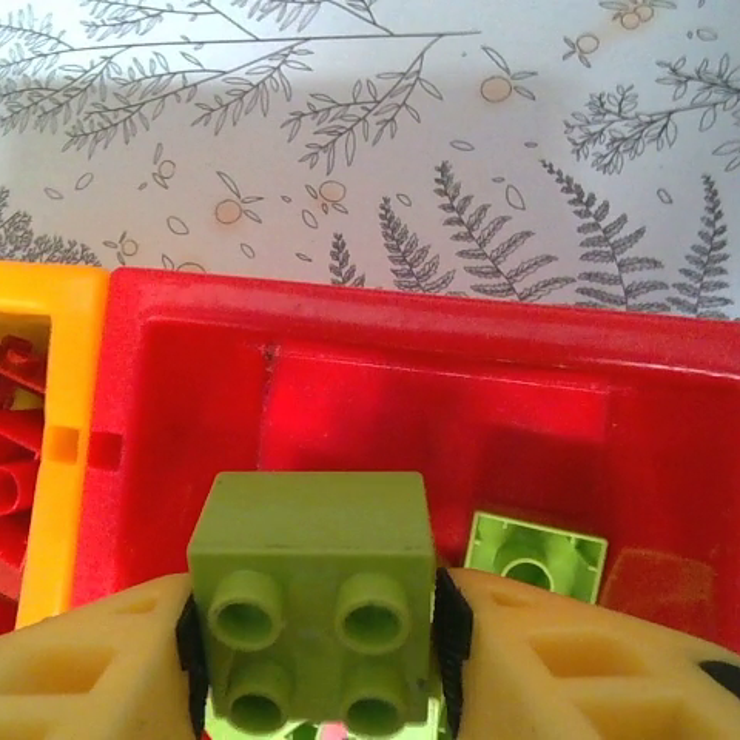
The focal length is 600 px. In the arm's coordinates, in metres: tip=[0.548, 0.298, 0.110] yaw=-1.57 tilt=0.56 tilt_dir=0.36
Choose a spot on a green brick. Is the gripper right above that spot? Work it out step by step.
Green brick: at (312, 546)
Going straight down, the gripper lands at: (323, 598)
Offset right in the image ≈ 0.001 m
Offset up in the image ≈ 0.011 m
Image right, in the arm's axes = (cos(yaw), sin(yaw)) = (cos(-1.57), sin(-1.57)) = (0.001, -1.000)
Image up, in the arm's axes = (-sin(yaw), cos(yaw)) = (1.000, 0.001)
Move = offset right × image right + offset up × image up = 0.001 × (0.001, -1.000) + 0.011 × (1.000, 0.001) = (0.011, -0.001) m
Target = tip + move = (0.548, 0.298) + (0.011, -0.001) = (0.559, 0.297) m
Length of the move = √(0.011² + (-0.001)²) = 0.011 m
Lined up (within 0.02 m)? 0.011 < 0.02, so yes
